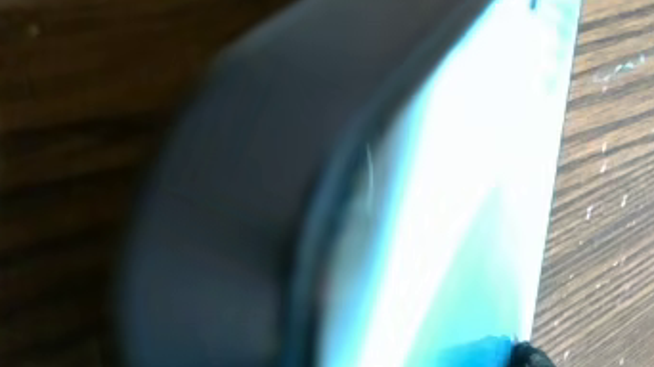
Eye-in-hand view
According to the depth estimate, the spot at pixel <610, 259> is 5 inches from the camera.
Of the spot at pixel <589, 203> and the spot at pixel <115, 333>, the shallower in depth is the spot at pixel <115, 333>.
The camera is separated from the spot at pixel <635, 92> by 4 inches.
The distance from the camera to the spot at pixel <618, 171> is 5 inches.
